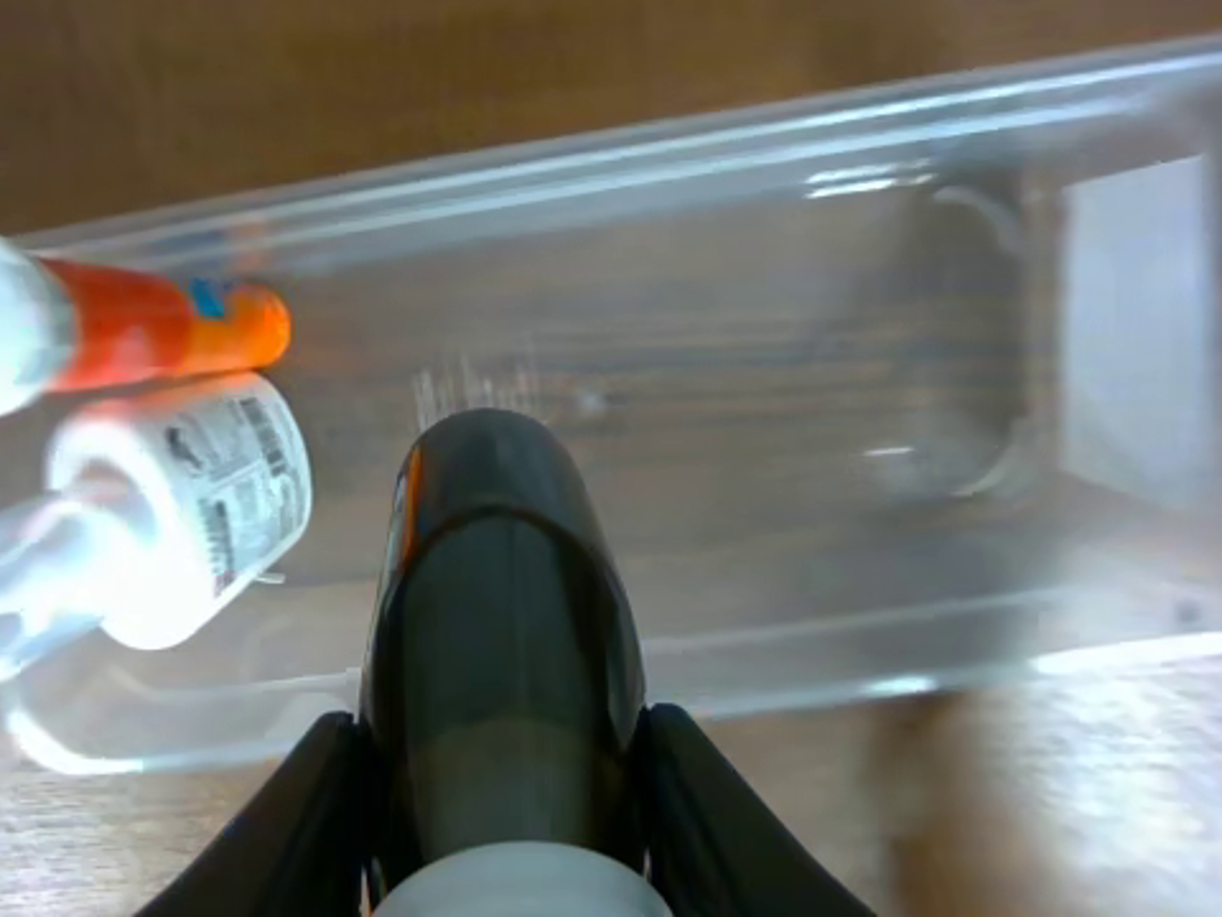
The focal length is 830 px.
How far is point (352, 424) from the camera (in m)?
0.290
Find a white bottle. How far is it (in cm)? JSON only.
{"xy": [166, 513], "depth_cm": 19.6}
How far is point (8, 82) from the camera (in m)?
0.276
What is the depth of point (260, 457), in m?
0.247
